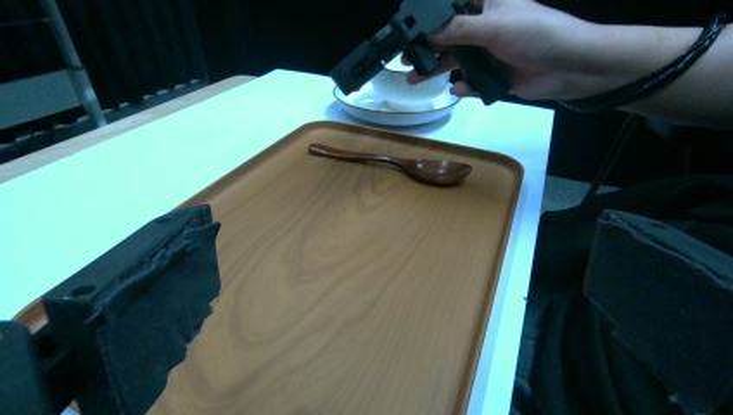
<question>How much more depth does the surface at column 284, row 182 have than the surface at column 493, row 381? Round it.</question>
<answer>17 centimetres.</answer>
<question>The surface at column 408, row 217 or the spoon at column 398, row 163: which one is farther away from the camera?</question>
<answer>The spoon at column 398, row 163.</answer>
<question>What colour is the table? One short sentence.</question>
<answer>The table is white.</answer>
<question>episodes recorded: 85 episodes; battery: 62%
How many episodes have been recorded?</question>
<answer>85 episodes</answer>
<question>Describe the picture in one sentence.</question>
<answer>A wooden spoon lies on a wooden tray on a table, while a hand holds a black device near a white cup and saucer behind it.</answer>
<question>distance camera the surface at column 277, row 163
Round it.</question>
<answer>41 centimetres.</answer>
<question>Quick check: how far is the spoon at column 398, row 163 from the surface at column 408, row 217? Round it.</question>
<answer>9 centimetres.</answer>
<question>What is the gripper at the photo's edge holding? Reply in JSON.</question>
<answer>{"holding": null}</answer>
